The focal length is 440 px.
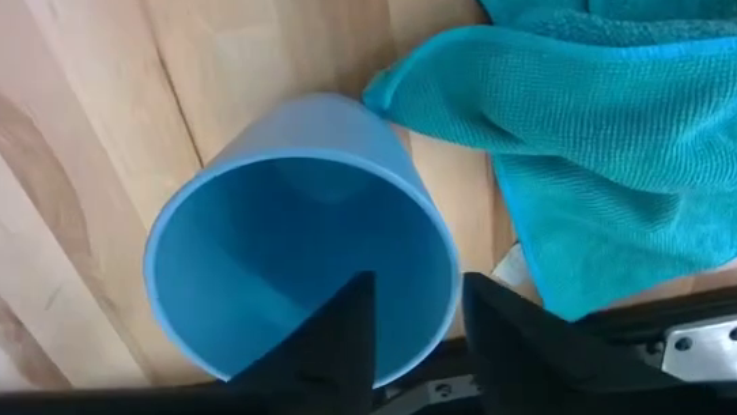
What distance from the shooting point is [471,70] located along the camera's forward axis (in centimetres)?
16.7

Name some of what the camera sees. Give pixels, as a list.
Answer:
- blue cup (302,271)

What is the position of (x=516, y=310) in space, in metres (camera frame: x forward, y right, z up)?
(0.082, 0.028, -0.020)

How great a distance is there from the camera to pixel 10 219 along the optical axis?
0.717ft

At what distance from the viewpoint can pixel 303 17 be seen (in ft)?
0.587

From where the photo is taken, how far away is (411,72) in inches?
6.84

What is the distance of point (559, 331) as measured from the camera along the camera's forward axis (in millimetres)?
74

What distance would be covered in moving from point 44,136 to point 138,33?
0.217 feet

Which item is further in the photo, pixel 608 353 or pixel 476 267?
pixel 476 267

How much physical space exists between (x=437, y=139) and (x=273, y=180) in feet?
0.242

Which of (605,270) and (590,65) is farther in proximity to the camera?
(605,270)

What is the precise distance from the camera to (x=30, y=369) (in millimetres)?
264

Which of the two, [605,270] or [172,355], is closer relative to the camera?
[605,270]

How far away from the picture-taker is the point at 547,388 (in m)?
0.065

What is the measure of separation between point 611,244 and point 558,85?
105mm

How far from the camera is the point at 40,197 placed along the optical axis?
0.213m

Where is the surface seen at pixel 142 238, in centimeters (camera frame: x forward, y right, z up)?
(22.5, -11.2, -1.6)

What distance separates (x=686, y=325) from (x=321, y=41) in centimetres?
23.7
